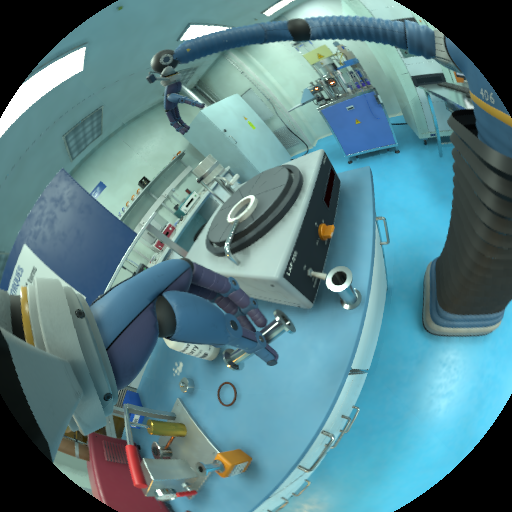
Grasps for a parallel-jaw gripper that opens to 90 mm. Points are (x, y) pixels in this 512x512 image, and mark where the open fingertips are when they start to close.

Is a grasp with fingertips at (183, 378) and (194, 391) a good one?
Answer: Yes

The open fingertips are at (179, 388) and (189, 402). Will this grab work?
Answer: No

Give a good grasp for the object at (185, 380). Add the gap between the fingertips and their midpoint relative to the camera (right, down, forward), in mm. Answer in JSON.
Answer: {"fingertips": [[187, 396], [189, 375]], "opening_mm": 66, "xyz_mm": [-188, 362, 370]}

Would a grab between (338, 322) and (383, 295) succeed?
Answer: No

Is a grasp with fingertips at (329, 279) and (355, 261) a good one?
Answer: No

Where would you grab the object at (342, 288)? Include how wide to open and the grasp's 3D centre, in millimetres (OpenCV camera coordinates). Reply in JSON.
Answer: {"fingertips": [[328, 297], [360, 276]], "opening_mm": 60, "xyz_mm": [135, 48, 241]}

